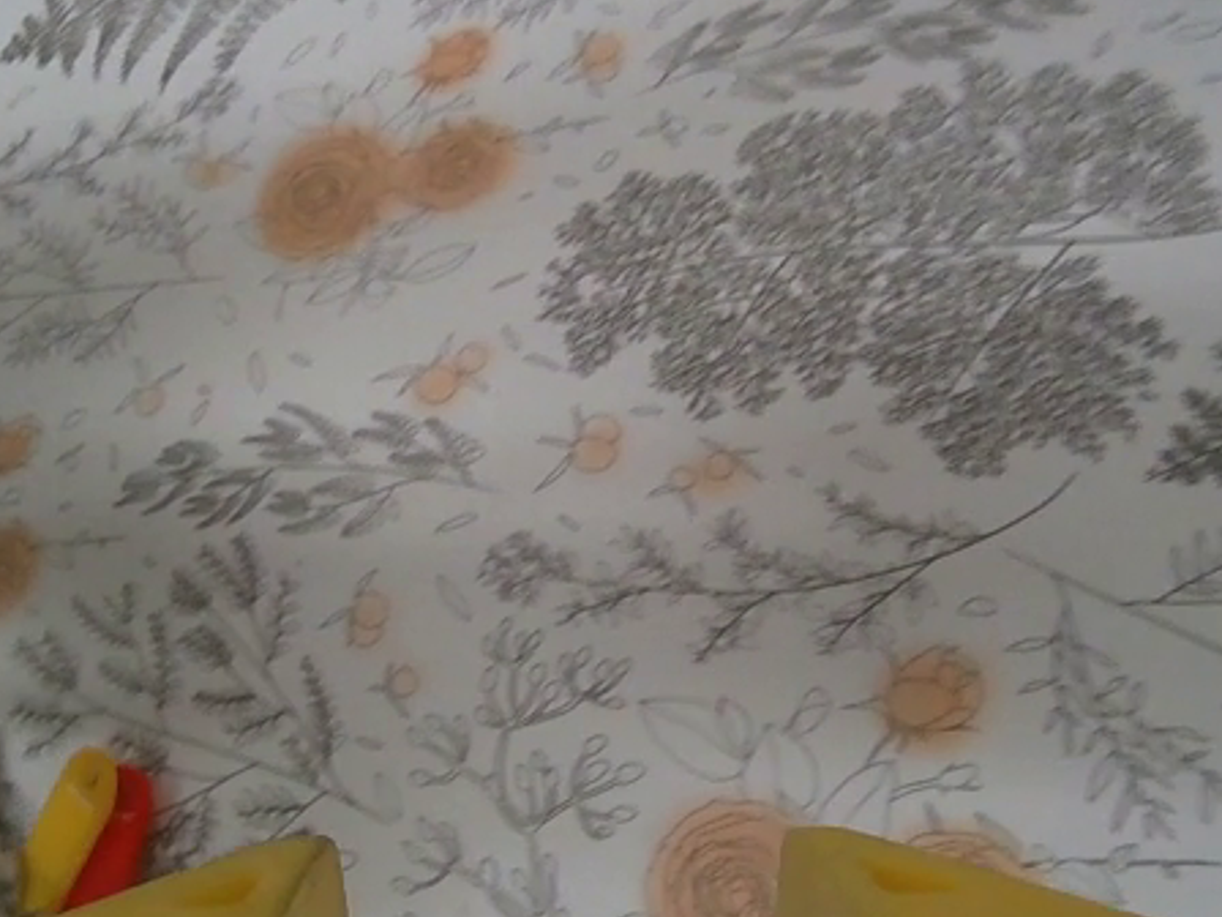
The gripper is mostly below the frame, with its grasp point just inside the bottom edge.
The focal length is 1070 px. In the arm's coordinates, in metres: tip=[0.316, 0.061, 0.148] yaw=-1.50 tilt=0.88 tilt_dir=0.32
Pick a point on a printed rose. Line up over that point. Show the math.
Printed rose: at (718, 858)
Going straight down, the gripper lands at: (757, 904)
Offset right in the image ≈ -0.007 m
Offset up in the image ≈ 0.010 m
Image right, in the arm's axes = (cos(yaw), sin(yaw)) = (cos(-1.50), sin(-1.50)) = (0.071, -0.997)
Image up, in the arm's axes = (-sin(yaw), cos(yaw)) = (0.997, 0.071)
Move = offset right × image right + offset up × image up = -0.007 × (0.071, -0.997) + 0.010 × (0.997, 0.071) = (0.009, 0.008) m
Target = tip + move = (0.316, 0.061) + (0.009, 0.008) = (0.325, 0.069) m
Distance to move = √(0.009² + 0.008²) = 0.012 m
Lined up to begin with (within 0.02 m)? 0.012 < 0.02, so yes
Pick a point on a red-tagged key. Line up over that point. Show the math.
Red-tagged key: at (113, 869)
Going straight down, the gripper lands at: (757, 904)
Offset right in the image ≈ -0.150 m
Offset up in the image ≈ 0.012 m
Image right, in the arm's axes = (cos(yaw), sin(yaw)) = (cos(-1.50), sin(-1.50)) = (0.071, -0.997)
Image up, in the arm's axes = (-sin(yaw), cos(yaw)) = (0.997, 0.071)
Move = offset right × image right + offset up × image up = -0.150 × (0.071, -0.997) + 0.012 × (0.997, 0.071) = (0.001, 0.150) m
Target = tip + move = (0.316, 0.061) + (0.001, 0.150) = (0.317, 0.211) m
Distance to move = √(0.001² + 0.150²) = 0.150 m
Lined up to begin with (within 0.02 m)? 0.150 ≥ 0.02, so no
